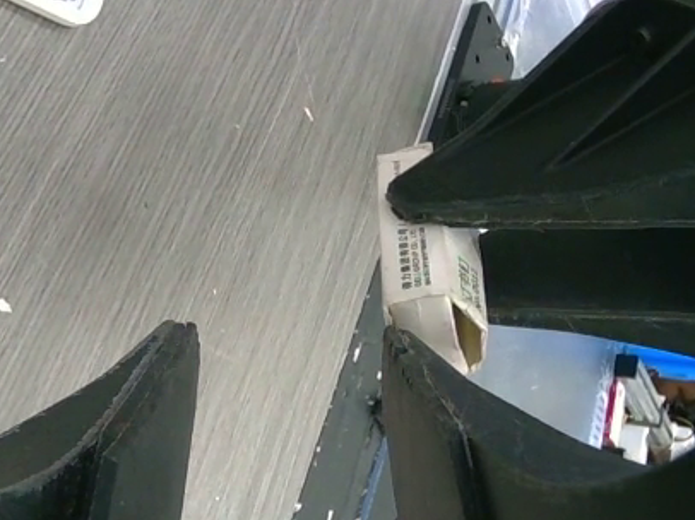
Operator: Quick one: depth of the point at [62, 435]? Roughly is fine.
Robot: 0.08 m
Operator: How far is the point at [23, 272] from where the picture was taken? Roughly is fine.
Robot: 0.22 m
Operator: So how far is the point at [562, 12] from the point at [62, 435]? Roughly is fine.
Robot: 0.68 m
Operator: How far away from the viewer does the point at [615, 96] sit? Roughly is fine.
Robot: 0.16 m
